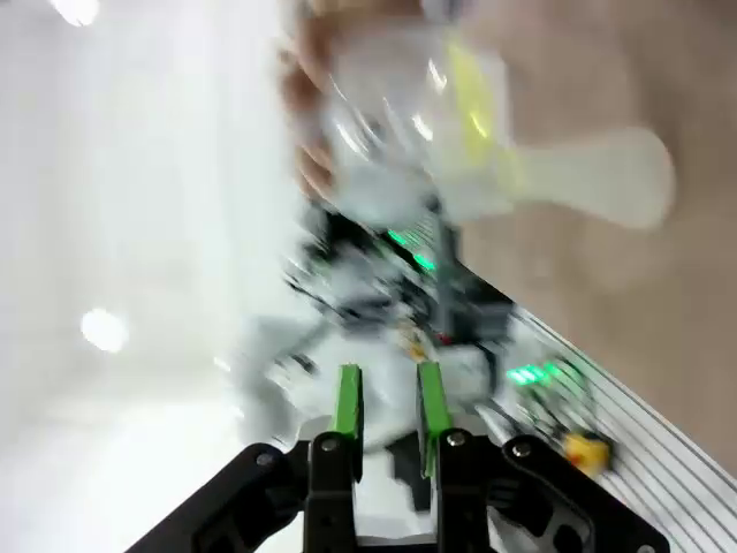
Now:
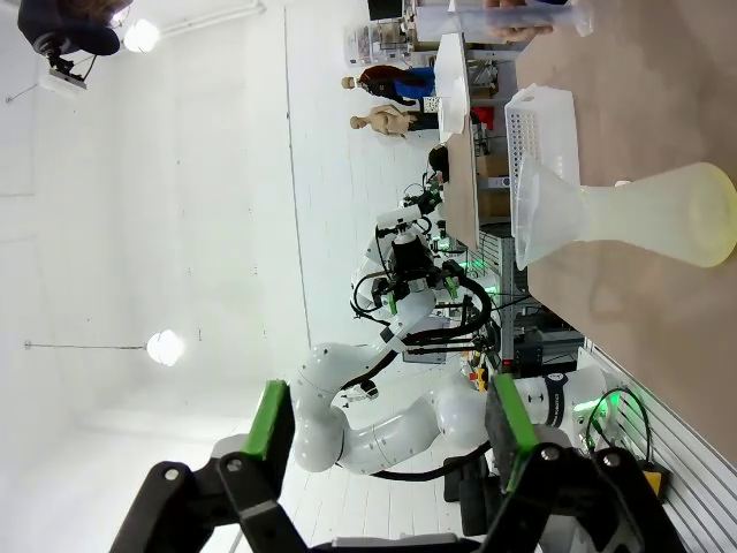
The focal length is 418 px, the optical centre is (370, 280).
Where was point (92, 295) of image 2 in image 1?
[32, 284]
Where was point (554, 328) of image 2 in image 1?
[492, 301]
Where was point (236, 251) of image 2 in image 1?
[173, 233]
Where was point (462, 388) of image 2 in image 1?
[398, 362]
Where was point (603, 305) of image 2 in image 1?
[538, 275]
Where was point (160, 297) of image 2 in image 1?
[99, 283]
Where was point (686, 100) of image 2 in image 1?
[624, 69]
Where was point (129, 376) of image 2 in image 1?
[71, 365]
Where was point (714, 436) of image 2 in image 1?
[657, 402]
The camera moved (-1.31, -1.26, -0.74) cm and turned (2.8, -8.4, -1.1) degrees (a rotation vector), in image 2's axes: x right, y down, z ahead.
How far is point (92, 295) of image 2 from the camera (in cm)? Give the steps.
Match in image 1: (32, 284)
Lens distortion: too large to triangulate
Depth by eye ≈ 440.6 cm
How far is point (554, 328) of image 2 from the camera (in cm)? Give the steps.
Match in image 1: (492, 301)
Lens distortion: too large to triangulate
Depth by eye ≈ 215.1 cm
